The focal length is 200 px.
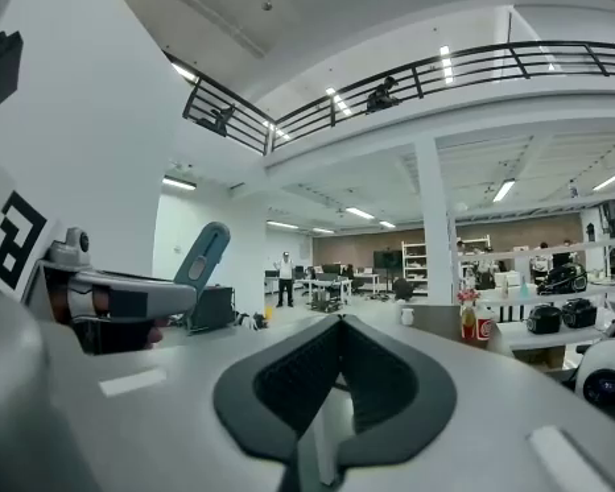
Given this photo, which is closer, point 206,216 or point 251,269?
point 206,216

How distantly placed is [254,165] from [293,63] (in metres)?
2.170

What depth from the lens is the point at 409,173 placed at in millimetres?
2610

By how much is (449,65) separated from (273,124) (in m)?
2.956

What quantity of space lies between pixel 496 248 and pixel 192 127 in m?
7.379

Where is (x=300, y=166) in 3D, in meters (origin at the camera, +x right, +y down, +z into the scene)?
(-0.120, -1.063, 2.573)

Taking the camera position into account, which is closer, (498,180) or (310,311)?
(498,180)

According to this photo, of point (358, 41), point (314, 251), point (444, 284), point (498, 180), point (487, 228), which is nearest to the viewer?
point (444, 284)

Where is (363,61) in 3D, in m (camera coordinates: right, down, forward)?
(1.181, -4.468, 3.509)

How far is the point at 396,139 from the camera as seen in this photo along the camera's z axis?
1737mm

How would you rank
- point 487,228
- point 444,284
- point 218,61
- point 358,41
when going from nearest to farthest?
1. point 444,284
2. point 358,41
3. point 218,61
4. point 487,228

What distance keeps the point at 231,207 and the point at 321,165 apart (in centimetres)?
237.8

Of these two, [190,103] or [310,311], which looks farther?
[310,311]

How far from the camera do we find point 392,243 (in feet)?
19.646

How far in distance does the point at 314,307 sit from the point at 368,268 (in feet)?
7.227

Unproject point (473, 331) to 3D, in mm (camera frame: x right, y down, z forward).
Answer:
(775, 444, 732)

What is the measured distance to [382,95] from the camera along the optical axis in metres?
1.992

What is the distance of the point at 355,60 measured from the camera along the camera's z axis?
11.560 ft

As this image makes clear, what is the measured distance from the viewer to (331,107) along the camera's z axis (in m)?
2.505

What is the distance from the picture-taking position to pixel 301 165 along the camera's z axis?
2562mm

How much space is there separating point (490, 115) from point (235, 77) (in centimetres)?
509.9

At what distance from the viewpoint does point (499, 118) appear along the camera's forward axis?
106.5cm

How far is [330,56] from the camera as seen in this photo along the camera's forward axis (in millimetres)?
2552
